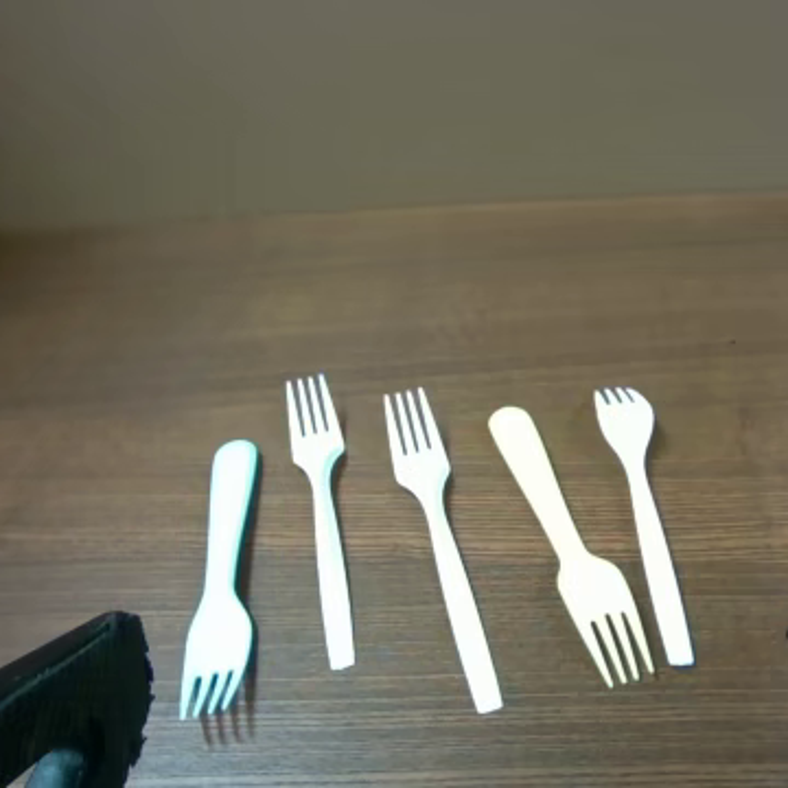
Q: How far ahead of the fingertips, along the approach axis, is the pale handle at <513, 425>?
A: Roughly 255 millimetres.
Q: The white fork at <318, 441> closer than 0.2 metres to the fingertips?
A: no
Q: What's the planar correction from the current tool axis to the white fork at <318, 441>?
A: To center the white fork at <318, 441> on the tool axis, the gripper moves 91 millimetres to the left and 113 millimetres down.
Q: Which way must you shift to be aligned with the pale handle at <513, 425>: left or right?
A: Should be right.
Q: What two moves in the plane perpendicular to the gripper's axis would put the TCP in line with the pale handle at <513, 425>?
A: Move the gripper 11 millimetres to the right and 105 millimetres down.
